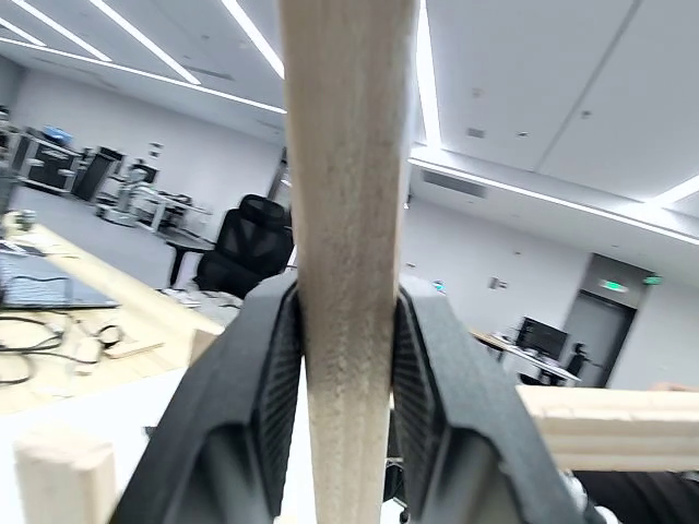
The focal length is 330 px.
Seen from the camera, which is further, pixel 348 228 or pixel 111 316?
pixel 111 316

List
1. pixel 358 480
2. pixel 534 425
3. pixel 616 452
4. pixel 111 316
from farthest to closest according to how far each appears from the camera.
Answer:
pixel 111 316, pixel 616 452, pixel 358 480, pixel 534 425

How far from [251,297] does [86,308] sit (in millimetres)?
936

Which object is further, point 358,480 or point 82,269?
point 82,269

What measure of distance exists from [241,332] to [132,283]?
1248mm

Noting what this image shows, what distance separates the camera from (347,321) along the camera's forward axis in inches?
2.97

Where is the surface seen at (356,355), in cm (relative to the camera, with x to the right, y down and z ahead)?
(0.2, 2.0, 7.9)

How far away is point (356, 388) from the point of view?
0.082 m

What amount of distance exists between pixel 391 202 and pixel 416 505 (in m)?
0.059

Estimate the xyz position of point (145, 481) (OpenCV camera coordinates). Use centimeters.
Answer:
(-2.6, 2.7, 4.3)

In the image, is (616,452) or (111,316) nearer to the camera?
(616,452)

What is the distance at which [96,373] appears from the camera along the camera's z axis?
23.05 inches

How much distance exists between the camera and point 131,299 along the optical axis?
3.147 ft

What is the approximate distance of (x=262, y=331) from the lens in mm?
67

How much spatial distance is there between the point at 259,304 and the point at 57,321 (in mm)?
847

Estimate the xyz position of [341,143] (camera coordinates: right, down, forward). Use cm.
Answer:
(-0.1, -2.4, 6.1)

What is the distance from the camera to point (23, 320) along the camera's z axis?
0.638 metres

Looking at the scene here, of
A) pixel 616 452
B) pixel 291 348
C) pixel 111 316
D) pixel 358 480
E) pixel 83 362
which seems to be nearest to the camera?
pixel 291 348

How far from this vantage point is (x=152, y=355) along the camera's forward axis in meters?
0.714

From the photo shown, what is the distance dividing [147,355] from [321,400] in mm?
766

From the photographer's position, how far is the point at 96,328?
28.71 inches

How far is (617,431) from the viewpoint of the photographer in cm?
15.8

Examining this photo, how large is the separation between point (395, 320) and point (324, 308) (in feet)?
0.055
